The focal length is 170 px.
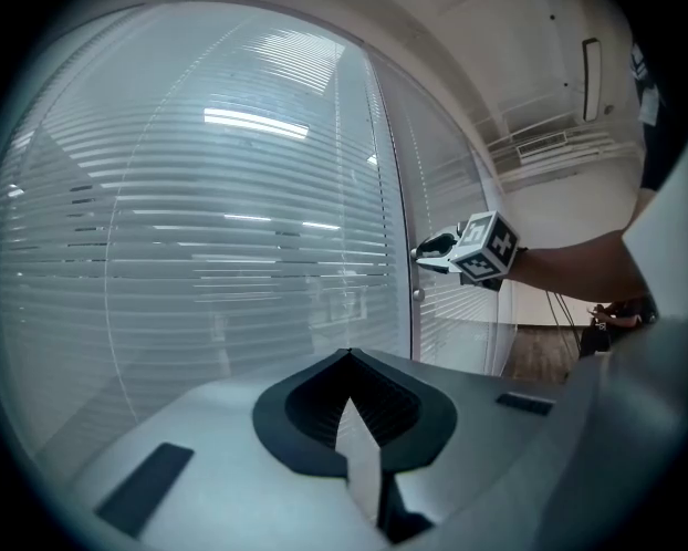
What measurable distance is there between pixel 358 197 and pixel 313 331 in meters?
0.248

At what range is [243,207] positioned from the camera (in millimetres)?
192

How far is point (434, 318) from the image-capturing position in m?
0.408

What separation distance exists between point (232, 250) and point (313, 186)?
0.514 ft

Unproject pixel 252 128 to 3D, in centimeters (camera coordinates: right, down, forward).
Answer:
(-14.6, -23.0, 19.2)

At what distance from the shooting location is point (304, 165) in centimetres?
24.0

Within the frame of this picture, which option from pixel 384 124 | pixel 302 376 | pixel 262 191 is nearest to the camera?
pixel 302 376

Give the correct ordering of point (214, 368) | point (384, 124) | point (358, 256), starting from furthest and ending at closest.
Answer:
point (384, 124), point (358, 256), point (214, 368)

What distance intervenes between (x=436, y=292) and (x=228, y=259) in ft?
1.520

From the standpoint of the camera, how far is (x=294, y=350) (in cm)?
21.7

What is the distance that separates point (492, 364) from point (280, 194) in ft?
4.660

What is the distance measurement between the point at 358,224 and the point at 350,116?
277 mm

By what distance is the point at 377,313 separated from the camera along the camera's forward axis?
0.304m

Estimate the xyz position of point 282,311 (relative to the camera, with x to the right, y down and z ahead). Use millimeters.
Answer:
(-82, 48, 214)

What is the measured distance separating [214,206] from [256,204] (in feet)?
0.179

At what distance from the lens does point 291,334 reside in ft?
0.713

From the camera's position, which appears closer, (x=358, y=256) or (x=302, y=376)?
(x=302, y=376)

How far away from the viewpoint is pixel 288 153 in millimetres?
225

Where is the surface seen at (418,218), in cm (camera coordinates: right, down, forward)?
(19.2, -14.7, 39.4)

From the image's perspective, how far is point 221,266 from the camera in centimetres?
17.6

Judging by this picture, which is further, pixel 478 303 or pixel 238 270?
pixel 478 303

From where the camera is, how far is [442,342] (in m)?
0.432

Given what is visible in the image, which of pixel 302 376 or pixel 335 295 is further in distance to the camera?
pixel 335 295
